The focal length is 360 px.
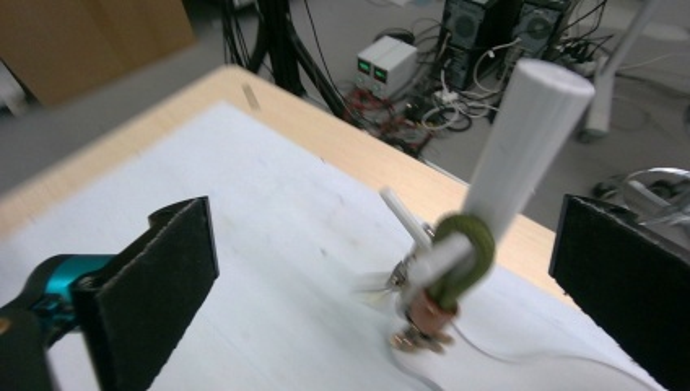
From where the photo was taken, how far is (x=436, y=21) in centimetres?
192.1

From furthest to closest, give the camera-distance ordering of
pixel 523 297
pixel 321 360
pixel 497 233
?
pixel 523 297
pixel 321 360
pixel 497 233

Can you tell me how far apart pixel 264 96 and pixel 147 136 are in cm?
17.0

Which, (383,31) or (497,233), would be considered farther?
(383,31)

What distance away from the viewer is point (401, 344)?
27.2 cm

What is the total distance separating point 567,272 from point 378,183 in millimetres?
326

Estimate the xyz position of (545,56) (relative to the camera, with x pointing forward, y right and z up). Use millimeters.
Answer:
(1423, 815, 562)

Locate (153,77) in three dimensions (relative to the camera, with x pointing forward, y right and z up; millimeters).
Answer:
(1654, -897, 553)

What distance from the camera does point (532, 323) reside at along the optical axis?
0.299 metres

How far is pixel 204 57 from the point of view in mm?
1745

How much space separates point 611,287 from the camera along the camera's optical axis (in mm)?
76

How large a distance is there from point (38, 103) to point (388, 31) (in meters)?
1.681

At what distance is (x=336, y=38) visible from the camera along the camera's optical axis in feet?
6.041

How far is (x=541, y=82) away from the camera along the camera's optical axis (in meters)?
0.089

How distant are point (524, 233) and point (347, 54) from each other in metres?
1.569

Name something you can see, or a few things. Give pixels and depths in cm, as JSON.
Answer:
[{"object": "white pestle", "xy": [521, 153], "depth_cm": 10.4}]

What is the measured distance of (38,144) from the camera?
4.588ft

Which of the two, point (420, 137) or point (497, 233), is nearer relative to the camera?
point (497, 233)
